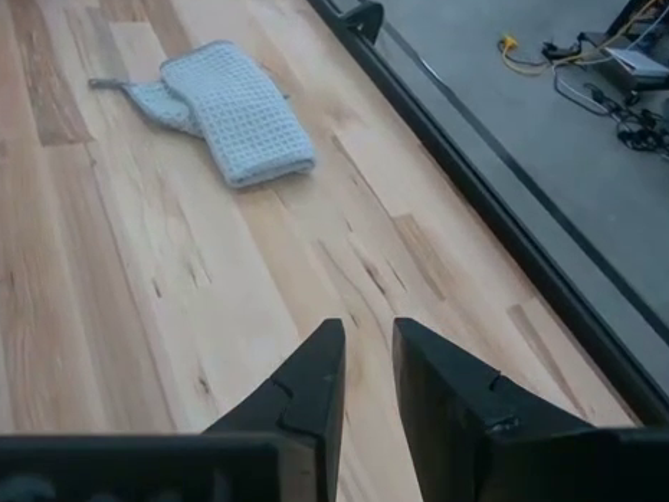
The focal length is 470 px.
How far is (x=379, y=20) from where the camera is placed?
0.632 meters

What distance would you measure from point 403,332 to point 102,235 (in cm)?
30.4

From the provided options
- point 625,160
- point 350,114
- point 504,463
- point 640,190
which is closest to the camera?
point 504,463

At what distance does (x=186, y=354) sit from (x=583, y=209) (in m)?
2.112

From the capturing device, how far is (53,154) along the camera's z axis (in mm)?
368

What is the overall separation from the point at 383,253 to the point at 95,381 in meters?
0.237

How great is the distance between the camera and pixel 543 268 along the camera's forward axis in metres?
0.427

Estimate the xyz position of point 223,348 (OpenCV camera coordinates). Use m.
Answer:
(-0.074, 0.066, 0.311)

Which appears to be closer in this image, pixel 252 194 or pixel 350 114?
pixel 252 194

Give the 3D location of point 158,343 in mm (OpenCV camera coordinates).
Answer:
(-114, 60, 300)

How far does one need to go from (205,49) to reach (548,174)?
200.8cm

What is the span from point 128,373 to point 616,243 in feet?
6.940

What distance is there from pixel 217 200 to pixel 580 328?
0.328 metres

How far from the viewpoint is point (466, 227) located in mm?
452

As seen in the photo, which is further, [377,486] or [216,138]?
[216,138]

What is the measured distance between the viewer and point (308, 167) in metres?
0.422

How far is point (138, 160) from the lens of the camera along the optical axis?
388 mm

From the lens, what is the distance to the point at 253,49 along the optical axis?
53.5 centimetres

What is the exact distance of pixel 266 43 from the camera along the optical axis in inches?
21.67

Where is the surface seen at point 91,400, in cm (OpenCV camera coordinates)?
(-14.3, 8.8, 26.8)

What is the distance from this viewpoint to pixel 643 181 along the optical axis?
7.650ft

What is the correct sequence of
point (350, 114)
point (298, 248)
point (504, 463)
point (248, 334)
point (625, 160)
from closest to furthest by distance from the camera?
point (504, 463), point (248, 334), point (298, 248), point (350, 114), point (625, 160)

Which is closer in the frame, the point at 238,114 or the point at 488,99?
the point at 238,114
